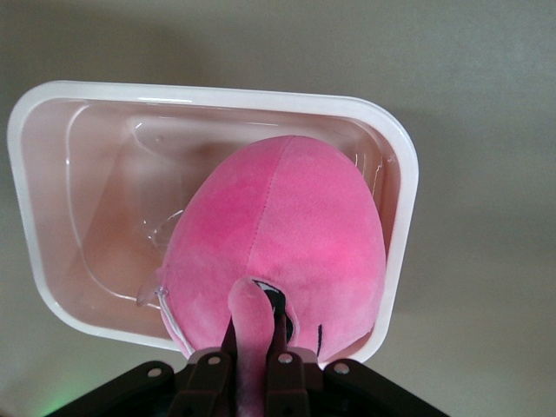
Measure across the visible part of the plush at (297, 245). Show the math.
Physical span ≈ 14.9 cm
Opposite edges: (174, 340), (369, 190)
Span in pixels = √((369 − 174)² + (340 − 190)²) = 246 px
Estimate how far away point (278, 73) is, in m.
0.36
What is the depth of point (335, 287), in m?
0.18
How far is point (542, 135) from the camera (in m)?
0.34
